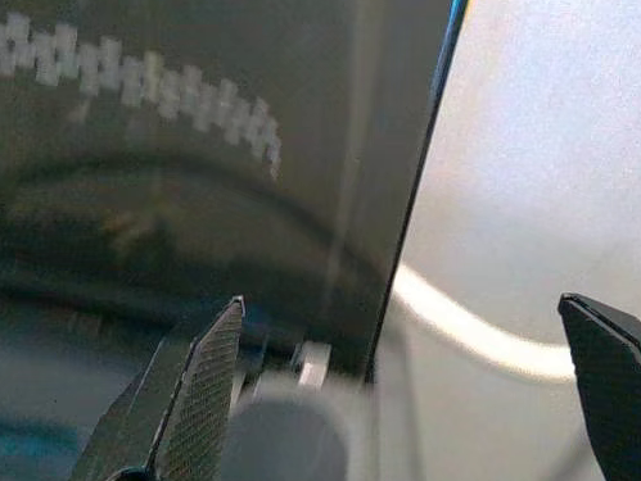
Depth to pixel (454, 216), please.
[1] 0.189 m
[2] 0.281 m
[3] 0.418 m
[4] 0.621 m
3
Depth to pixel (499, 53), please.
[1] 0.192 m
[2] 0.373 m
2
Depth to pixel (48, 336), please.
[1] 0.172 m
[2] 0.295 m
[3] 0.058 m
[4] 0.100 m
2
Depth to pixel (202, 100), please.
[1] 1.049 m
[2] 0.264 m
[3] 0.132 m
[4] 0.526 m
2
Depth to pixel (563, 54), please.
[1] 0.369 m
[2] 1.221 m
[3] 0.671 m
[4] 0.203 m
1
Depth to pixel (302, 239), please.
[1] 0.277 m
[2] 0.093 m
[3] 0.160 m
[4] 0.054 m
1
